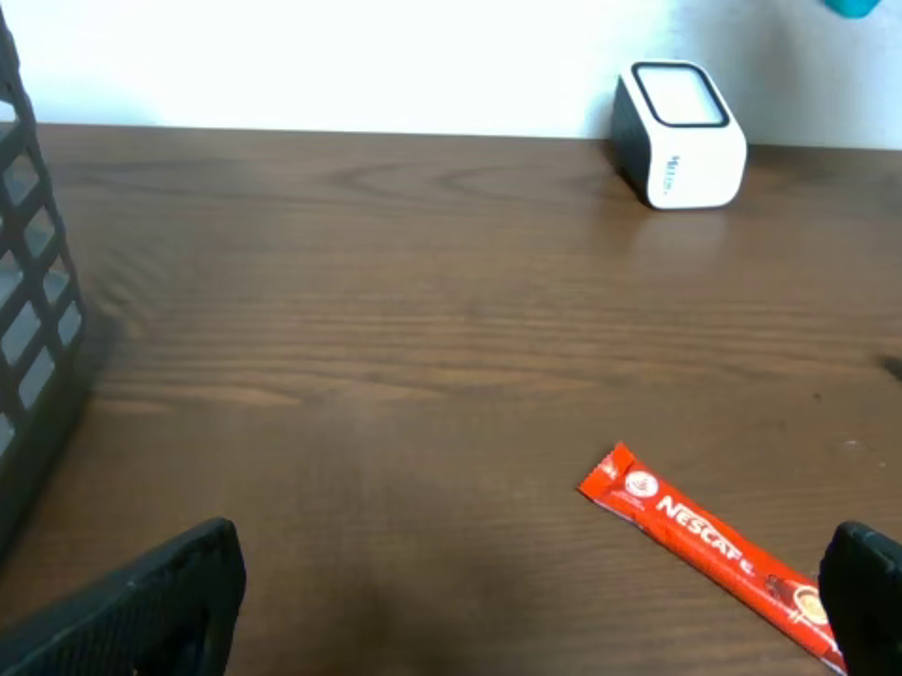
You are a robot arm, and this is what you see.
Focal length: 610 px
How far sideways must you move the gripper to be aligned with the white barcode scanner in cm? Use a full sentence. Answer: Taken left-right from the claw, the white barcode scanner is located 11.7 centimetres to the right.
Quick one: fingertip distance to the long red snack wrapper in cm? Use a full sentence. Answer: From the fingertips, the distance to the long red snack wrapper comes to 19.3 centimetres.
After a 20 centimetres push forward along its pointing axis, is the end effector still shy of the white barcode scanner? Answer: Yes.
